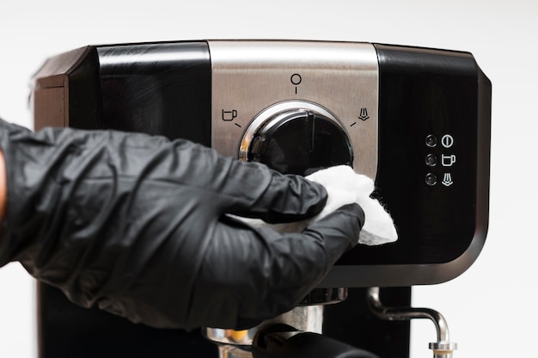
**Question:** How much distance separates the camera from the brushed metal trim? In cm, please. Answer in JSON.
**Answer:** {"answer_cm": 65.3}

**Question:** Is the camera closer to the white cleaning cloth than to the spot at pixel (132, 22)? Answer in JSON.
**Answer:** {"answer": true}

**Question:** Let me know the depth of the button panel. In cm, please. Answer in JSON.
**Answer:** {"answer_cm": 67.9}

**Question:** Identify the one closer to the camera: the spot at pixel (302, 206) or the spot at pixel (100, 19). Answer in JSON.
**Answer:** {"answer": "spot at pixel (302, 206)"}

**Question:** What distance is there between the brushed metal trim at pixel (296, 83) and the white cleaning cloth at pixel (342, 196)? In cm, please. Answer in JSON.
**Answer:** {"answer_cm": 8.4}

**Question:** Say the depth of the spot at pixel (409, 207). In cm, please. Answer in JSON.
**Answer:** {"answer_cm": 67.4}

